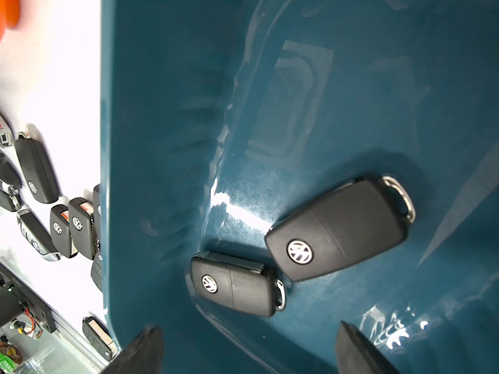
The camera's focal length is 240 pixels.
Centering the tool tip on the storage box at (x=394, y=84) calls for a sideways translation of 6 cm to the right.
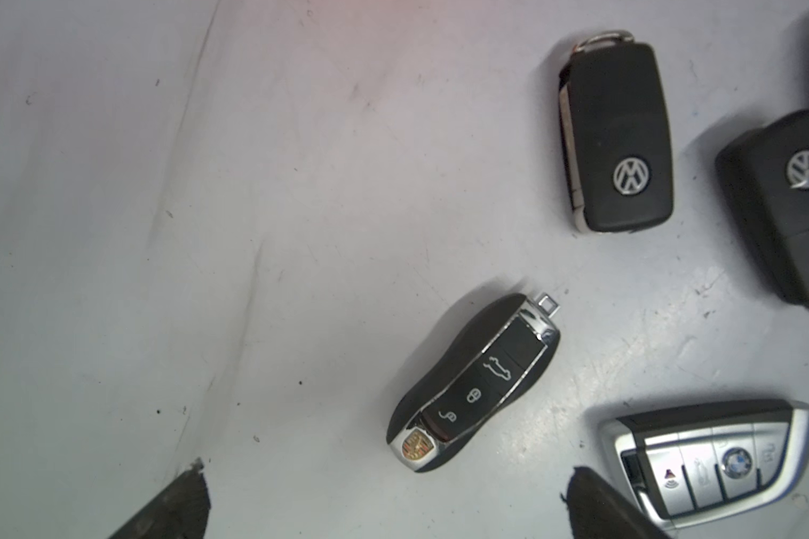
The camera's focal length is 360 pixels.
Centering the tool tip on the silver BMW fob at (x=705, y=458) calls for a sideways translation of 12 cm to the right.
